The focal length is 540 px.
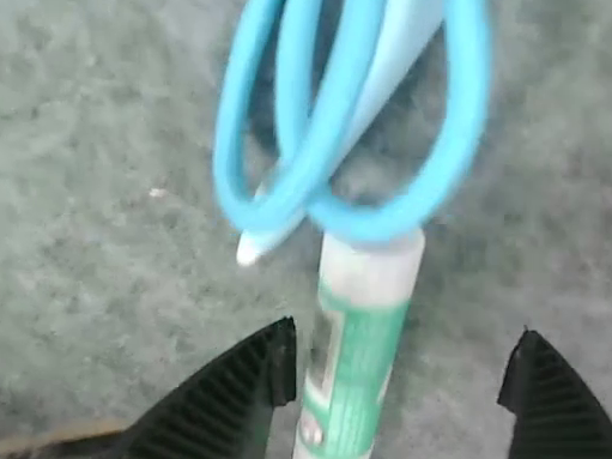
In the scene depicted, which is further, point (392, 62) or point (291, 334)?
point (291, 334)

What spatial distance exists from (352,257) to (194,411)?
0.041m

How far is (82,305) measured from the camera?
0.463ft

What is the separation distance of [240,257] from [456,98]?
6.7cm

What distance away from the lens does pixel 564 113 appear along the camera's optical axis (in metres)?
0.102

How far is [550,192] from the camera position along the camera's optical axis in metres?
0.109

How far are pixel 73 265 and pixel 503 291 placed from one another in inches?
4.04

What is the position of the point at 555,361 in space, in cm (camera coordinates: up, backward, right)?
(-2.7, -10.5, 5.0)

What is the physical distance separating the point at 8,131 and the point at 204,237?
46mm

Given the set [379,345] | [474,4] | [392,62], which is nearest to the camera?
[474,4]

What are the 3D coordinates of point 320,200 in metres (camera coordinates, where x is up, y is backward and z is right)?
(0.005, -0.091, 0.002)

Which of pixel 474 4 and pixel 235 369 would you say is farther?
pixel 235 369

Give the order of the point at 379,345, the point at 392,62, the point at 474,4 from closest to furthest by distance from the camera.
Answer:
the point at 474,4
the point at 392,62
the point at 379,345

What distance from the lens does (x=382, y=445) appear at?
15.1 cm

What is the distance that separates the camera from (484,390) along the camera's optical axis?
136 millimetres

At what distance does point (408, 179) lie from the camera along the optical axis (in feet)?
0.368

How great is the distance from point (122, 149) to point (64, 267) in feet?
0.123

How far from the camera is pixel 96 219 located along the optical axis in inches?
5.04

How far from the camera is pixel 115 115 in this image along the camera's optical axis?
11.5cm

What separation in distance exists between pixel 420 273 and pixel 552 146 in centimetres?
3.9

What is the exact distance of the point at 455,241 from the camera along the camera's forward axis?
0.117 meters

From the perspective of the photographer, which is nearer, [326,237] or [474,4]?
[474,4]

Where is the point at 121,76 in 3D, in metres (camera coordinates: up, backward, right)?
(0.030, -0.111, -0.036)
